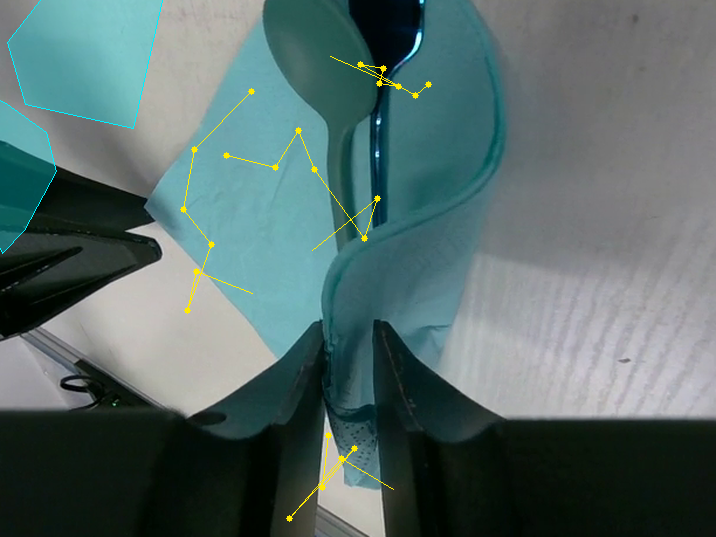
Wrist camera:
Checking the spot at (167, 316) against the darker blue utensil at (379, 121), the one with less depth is the darker blue utensil at (379, 121).
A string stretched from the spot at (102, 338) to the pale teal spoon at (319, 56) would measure 41.9 cm.
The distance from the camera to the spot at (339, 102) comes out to 15.3 cm.
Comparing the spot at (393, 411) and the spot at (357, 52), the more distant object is the spot at (357, 52).
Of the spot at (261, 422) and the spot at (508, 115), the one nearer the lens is the spot at (261, 422).
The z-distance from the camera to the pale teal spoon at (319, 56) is 14.2 cm.
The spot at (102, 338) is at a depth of 45.2 cm.
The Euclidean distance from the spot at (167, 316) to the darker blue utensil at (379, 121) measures 24.7 cm.
